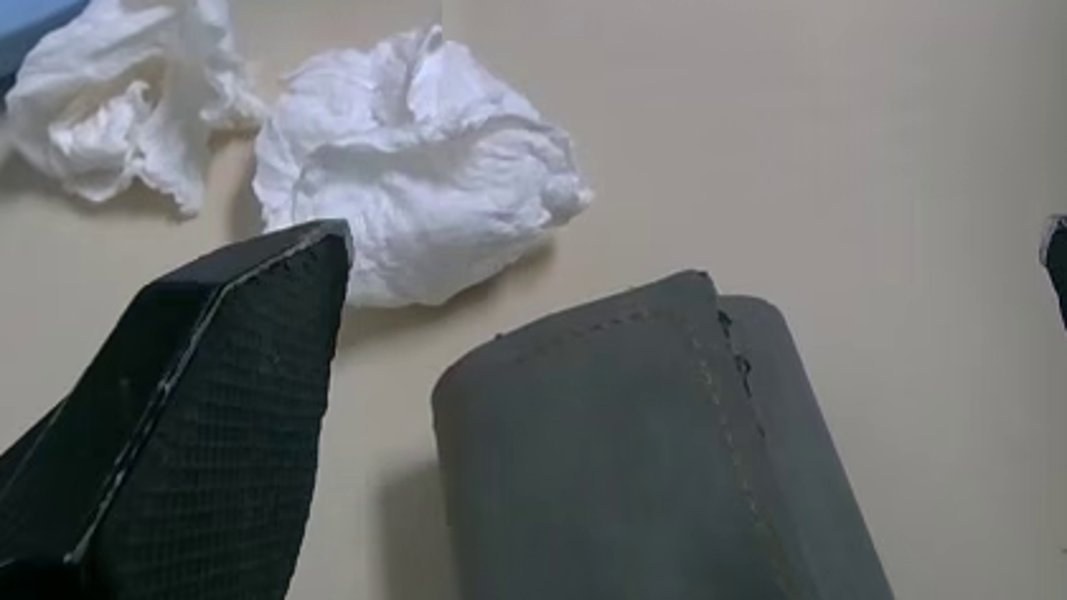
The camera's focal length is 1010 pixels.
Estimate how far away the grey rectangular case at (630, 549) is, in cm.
14.3
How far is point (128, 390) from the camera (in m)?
0.07
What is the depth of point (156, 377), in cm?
6.6
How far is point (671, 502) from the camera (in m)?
0.13
